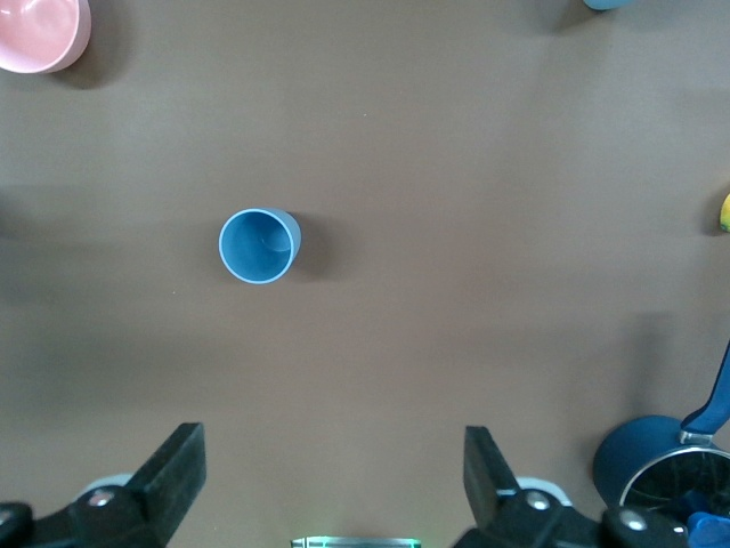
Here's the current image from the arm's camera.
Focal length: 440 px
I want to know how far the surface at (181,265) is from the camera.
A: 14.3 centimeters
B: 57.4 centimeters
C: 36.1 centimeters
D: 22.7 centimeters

B

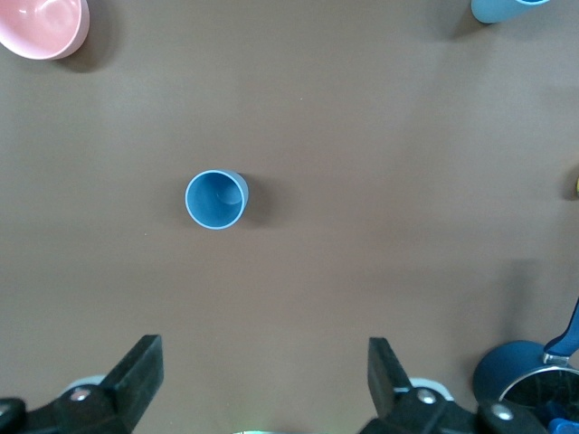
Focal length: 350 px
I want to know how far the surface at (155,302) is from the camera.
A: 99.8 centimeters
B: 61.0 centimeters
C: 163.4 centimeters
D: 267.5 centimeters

B

